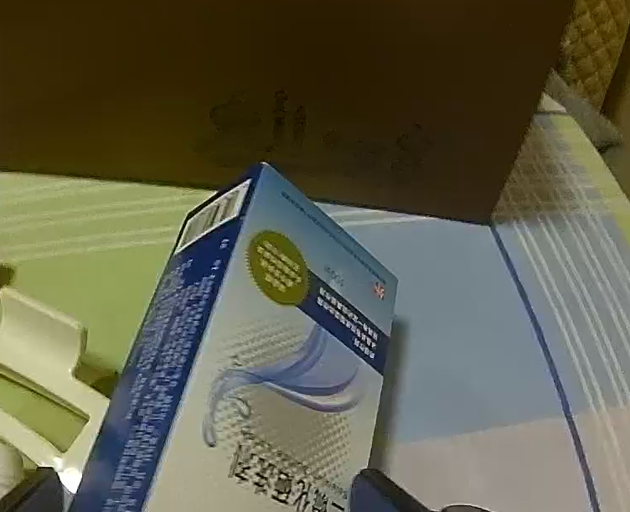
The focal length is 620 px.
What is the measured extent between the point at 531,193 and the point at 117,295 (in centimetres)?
19.7

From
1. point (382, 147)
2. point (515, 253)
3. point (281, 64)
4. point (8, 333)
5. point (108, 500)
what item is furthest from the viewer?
point (515, 253)

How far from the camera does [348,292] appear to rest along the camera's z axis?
17.3cm

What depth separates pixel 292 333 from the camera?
0.160 meters

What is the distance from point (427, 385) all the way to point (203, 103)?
13.5 centimetres

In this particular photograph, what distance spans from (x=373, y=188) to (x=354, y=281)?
96mm

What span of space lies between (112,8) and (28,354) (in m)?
0.124

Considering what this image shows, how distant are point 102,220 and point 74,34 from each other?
0.273ft

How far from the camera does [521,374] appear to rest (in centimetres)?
23.0

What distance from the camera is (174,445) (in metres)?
0.130

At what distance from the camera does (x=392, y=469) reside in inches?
7.91

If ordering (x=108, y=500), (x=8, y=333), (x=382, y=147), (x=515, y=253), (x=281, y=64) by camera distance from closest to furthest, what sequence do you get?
(x=108, y=500), (x=8, y=333), (x=281, y=64), (x=382, y=147), (x=515, y=253)

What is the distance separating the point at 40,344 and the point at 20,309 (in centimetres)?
1.3

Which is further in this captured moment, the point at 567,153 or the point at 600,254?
the point at 567,153

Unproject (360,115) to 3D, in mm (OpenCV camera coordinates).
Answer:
(18, -54, 235)

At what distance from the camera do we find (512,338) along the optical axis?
239mm

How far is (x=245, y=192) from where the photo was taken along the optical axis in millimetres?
164

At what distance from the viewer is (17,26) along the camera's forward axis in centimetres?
20.6

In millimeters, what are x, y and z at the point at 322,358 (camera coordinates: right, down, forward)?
(2, 26, 161)

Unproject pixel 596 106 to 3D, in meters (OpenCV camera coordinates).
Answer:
(0.418, -0.225, 0.843)

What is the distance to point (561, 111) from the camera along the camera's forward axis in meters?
0.345

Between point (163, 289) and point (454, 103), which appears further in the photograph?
point (454, 103)

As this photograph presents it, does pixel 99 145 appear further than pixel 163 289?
Yes
